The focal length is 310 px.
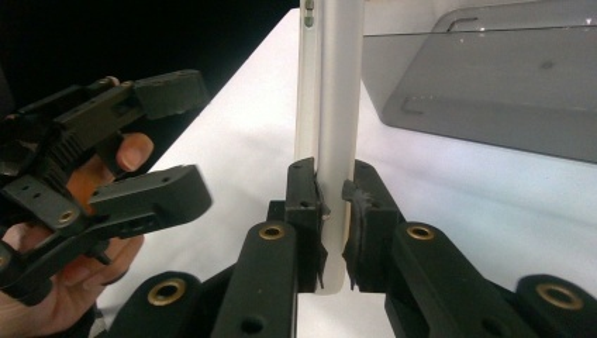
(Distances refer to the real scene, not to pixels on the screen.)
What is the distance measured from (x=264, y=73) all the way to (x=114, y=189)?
0.361m

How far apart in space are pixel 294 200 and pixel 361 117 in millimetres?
238

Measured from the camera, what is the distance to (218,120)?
0.433 metres

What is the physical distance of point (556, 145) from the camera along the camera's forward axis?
0.189 metres

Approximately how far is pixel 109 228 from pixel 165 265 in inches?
8.86

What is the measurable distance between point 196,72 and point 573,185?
0.804 feet

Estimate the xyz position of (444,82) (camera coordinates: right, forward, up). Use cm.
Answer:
(9.5, 19.8, 5.6)

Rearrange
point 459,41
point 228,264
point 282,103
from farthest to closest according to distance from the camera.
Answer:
point 282,103, point 228,264, point 459,41

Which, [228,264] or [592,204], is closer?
[592,204]

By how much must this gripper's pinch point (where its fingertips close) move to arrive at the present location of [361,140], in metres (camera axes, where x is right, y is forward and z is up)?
(0.050, 0.175, 0.033)

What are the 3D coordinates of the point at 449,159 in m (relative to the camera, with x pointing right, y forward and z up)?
(0.116, 0.233, 0.007)

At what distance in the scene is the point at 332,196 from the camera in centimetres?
9.0

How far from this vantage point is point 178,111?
208 mm

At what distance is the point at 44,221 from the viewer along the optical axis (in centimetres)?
11.6

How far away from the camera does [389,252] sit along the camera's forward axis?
0.254 ft

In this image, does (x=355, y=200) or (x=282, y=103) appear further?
(x=282, y=103)

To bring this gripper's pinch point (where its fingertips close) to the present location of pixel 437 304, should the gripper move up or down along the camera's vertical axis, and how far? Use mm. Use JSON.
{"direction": "down", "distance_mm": 17}

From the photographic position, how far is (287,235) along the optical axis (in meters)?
0.072

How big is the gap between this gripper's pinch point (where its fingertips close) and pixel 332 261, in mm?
29

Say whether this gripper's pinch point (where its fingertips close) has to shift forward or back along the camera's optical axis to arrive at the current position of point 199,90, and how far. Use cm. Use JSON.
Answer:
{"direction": "forward", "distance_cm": 9.0}

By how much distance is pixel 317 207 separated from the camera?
0.264ft

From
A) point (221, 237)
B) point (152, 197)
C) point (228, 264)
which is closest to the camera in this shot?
point (152, 197)

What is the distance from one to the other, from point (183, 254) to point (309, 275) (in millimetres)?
269

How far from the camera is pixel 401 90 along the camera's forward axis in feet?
0.749

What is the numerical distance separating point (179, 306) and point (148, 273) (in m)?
0.317

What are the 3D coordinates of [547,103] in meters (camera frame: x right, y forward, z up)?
(0.138, 0.168, 0.036)

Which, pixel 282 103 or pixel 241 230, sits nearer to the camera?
pixel 241 230
